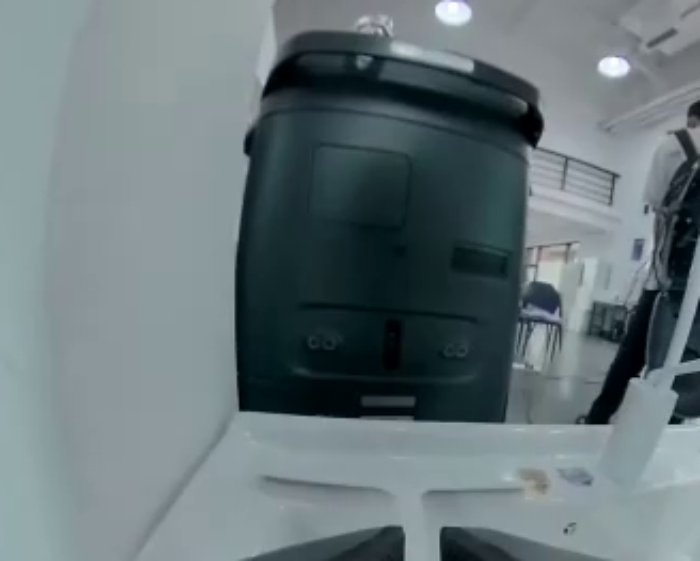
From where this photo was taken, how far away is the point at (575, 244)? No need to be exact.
531 centimeters
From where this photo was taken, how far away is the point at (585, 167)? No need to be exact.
513 centimeters
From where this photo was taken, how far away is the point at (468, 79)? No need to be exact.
47 centimeters
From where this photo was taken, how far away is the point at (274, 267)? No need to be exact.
53 centimeters
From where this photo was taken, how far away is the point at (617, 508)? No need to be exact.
20 centimeters
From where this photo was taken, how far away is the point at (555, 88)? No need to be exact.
493 centimeters
